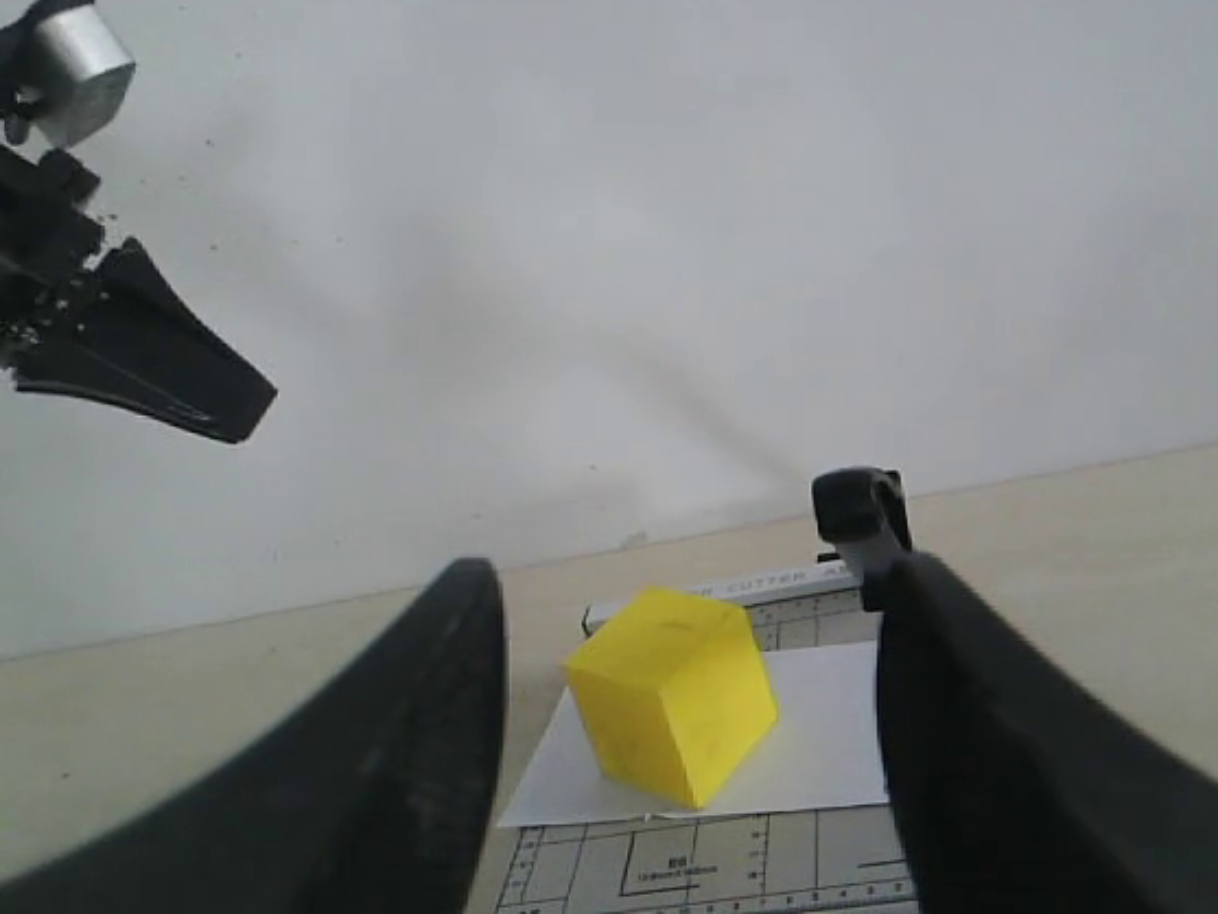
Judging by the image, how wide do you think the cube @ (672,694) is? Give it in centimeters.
Something like 8.8 centimeters.

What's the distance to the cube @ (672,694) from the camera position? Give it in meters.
0.444 meters or so.

